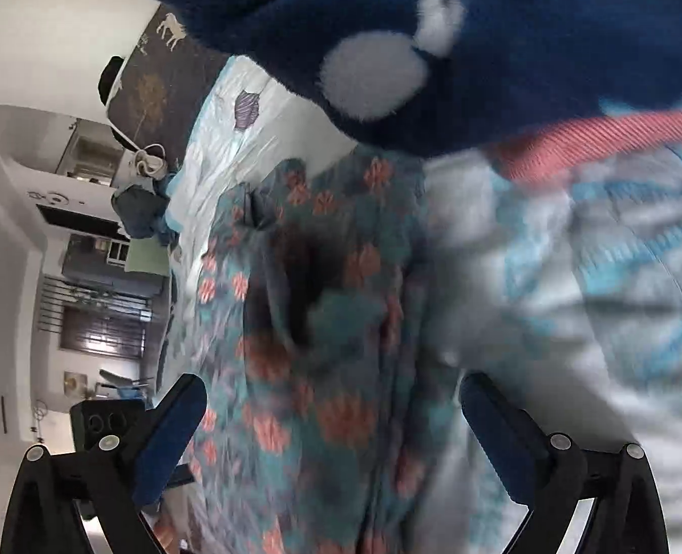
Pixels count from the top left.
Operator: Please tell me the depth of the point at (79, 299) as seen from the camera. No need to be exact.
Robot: 3.4 m
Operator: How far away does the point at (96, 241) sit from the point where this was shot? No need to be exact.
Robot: 3.2 m
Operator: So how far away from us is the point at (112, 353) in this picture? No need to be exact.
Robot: 3.7 m
